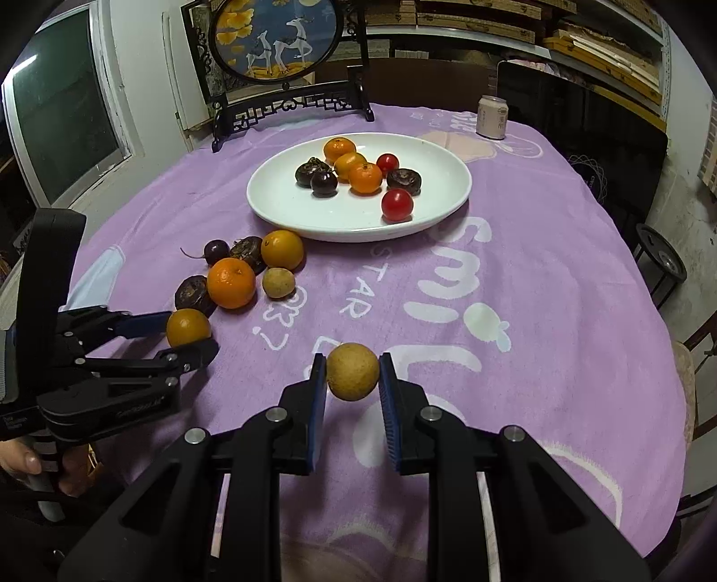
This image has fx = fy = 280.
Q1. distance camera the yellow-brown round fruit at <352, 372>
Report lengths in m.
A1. 0.105 m

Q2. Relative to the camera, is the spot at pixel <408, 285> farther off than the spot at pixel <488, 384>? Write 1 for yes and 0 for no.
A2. 1

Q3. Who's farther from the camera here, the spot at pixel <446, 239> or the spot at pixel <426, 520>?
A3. the spot at pixel <446, 239>

